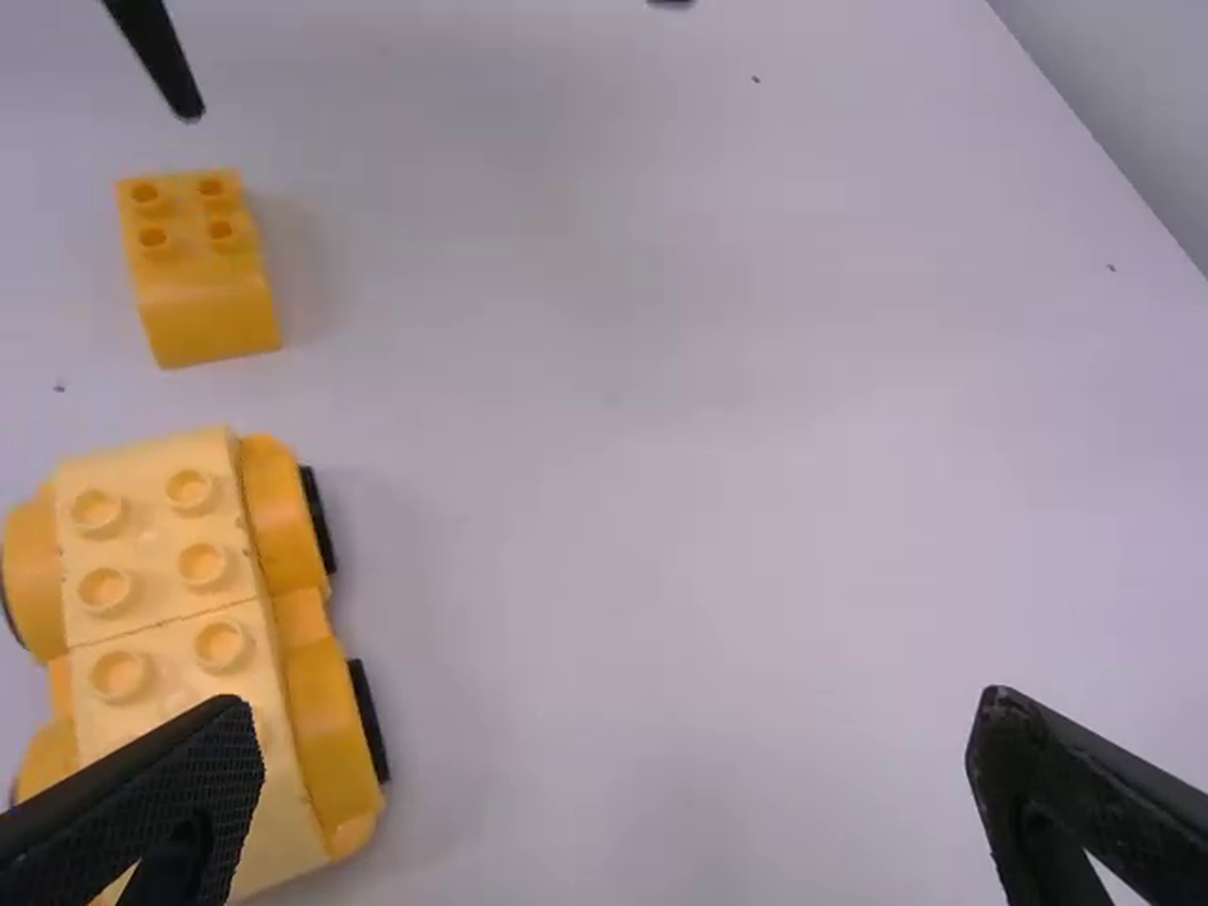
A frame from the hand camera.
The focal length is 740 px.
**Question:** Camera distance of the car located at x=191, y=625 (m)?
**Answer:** Roughly 0.133 m.

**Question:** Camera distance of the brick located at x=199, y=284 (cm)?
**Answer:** Roughly 19.0 cm from the viewpoint.

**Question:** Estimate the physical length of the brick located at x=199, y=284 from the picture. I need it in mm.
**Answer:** It's 54 mm long.

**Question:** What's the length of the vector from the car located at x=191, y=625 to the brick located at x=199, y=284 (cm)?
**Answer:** Approximately 9.9 cm.

